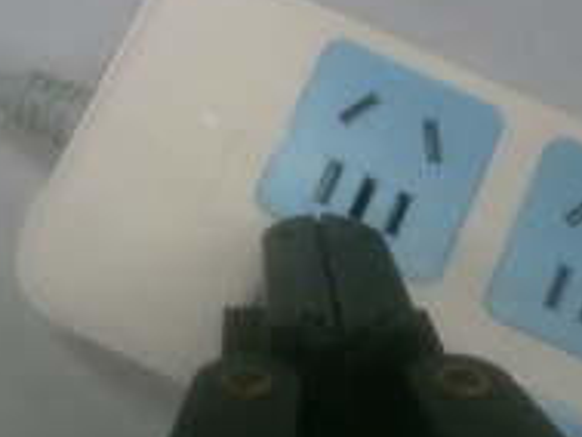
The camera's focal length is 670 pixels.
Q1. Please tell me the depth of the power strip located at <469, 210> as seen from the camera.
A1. 11.6 cm.

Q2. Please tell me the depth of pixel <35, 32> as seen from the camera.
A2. 14.9 cm.

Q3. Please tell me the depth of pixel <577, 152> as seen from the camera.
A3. 11.9 cm.

